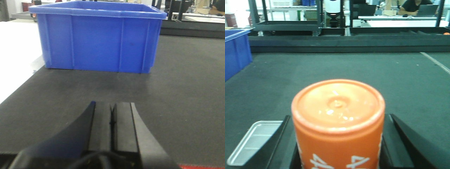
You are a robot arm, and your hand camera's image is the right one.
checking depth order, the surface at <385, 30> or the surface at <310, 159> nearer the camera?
The surface at <310, 159> sits closer.
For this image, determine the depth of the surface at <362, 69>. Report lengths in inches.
It's roughly 33.4 inches from the lens.
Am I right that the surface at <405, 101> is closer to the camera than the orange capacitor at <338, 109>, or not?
no
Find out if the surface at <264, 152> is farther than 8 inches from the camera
no
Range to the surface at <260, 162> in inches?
Roughly 3.9 inches.
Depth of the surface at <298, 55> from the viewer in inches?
It's roughly 41.2 inches from the lens.
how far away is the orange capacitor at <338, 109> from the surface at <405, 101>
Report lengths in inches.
Best guess: 22.1 inches.
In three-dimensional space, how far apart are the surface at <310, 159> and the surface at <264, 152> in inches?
Somewhere around 1.4 inches.
